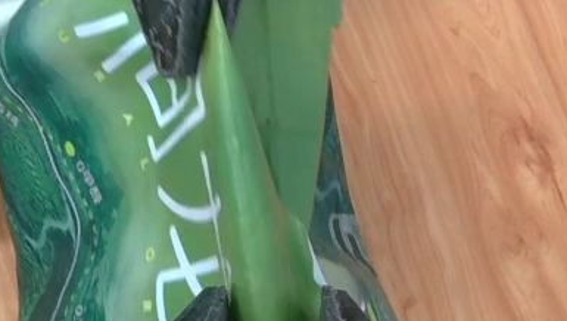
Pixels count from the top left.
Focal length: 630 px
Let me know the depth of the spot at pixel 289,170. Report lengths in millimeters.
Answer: 180 mm or so.
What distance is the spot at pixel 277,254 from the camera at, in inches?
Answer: It's roughly 5.5 in from the lens.
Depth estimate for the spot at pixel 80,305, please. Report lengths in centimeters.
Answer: About 19.4 cm.
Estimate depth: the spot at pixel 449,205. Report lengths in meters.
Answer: The spot at pixel 449,205 sits about 0.363 m away.
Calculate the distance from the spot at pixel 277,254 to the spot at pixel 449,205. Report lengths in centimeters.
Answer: The distance is about 24.4 cm.
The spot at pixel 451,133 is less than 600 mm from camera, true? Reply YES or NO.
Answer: YES
